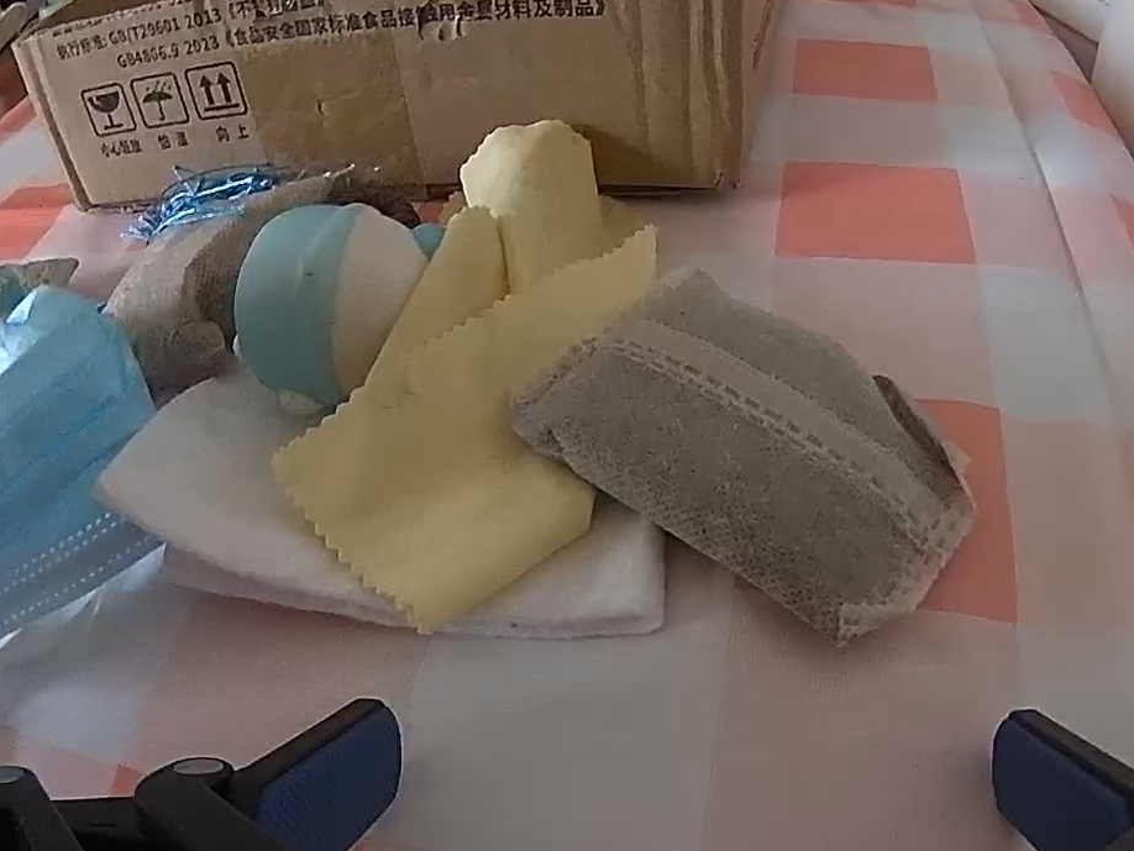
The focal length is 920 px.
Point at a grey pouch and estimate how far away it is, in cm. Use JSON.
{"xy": [726, 420], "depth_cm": 17.1}
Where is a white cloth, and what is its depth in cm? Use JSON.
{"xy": [198, 482], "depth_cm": 16.2}
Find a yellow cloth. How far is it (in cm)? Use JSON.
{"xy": [418, 482], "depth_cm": 17.1}
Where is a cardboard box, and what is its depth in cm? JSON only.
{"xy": [369, 19], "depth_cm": 21.7}
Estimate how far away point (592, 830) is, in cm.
13.9
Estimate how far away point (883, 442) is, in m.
0.173
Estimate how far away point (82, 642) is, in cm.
16.0
